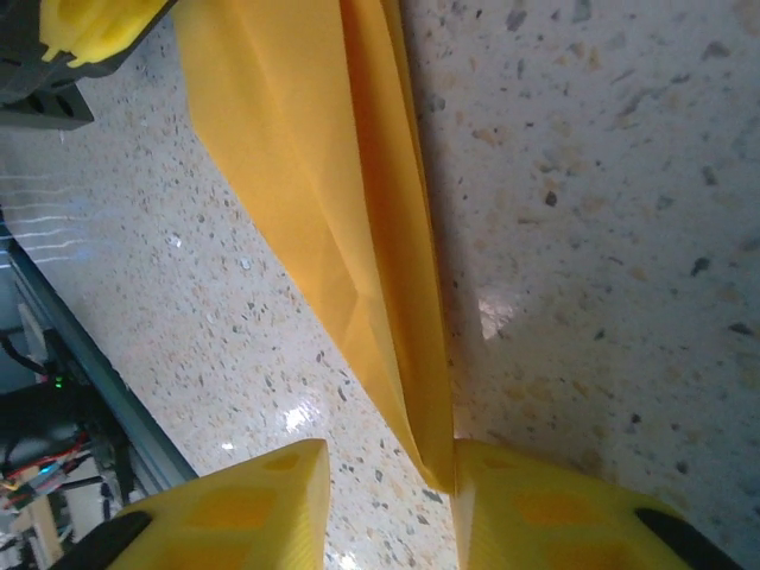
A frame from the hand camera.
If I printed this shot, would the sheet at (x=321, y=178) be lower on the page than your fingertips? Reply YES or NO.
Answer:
NO.
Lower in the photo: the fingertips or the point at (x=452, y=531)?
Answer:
The point at (x=452, y=531).
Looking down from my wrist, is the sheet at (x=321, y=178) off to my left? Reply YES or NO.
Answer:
YES.
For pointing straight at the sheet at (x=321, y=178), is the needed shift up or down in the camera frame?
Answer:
Up.
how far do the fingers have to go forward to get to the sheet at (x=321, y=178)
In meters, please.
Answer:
About 0.026 metres.
